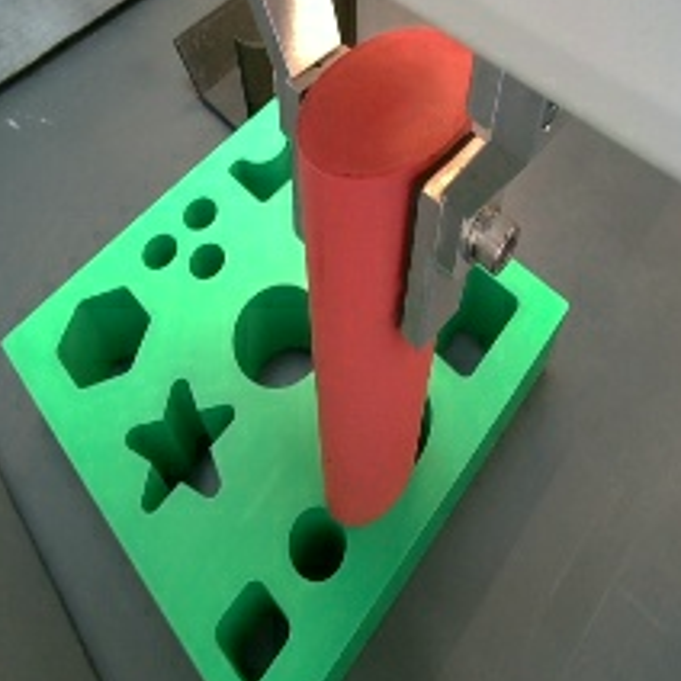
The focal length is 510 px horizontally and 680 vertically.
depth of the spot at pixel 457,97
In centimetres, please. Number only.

12.4

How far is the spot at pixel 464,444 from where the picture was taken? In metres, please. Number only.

0.245

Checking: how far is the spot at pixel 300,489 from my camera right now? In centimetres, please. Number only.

24.0

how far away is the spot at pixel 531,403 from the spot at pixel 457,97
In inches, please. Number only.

8.6

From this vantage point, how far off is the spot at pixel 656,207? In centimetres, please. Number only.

37.2

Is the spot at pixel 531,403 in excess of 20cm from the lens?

yep

